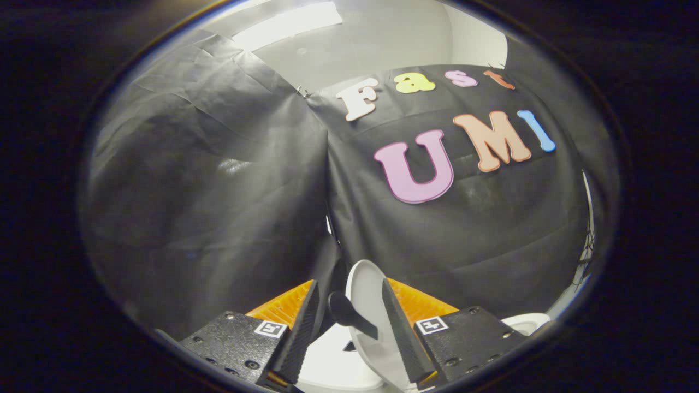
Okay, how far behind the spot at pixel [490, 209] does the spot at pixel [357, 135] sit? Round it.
34 centimeters
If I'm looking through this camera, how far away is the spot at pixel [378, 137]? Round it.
86 centimeters
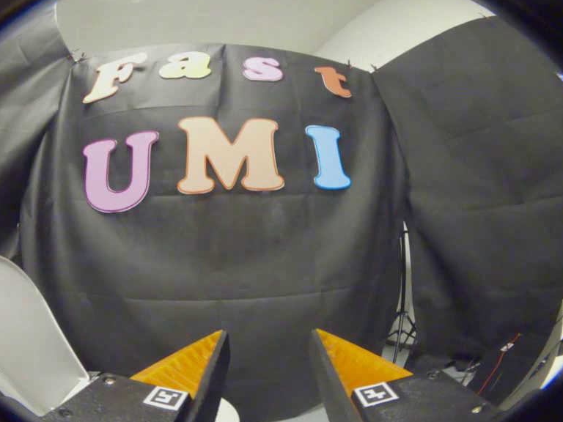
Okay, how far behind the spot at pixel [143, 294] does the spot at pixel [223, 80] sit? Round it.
25 centimeters
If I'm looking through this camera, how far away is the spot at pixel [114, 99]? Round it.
75 centimeters
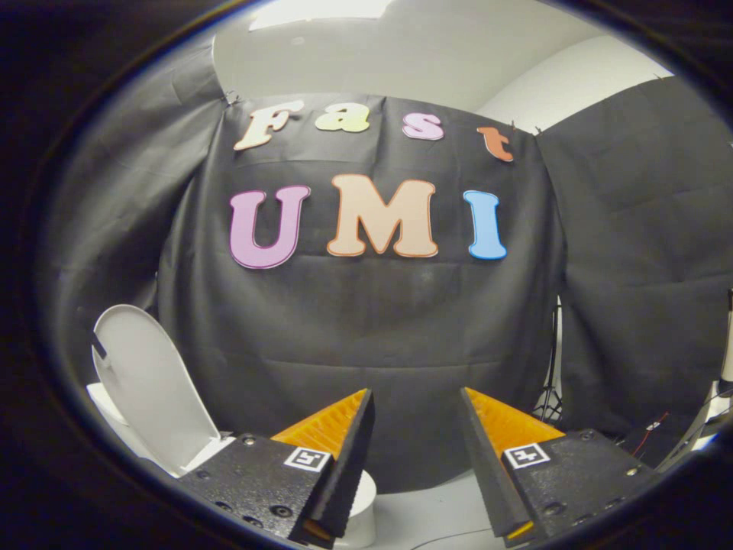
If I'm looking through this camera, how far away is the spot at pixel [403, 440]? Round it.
69 centimeters
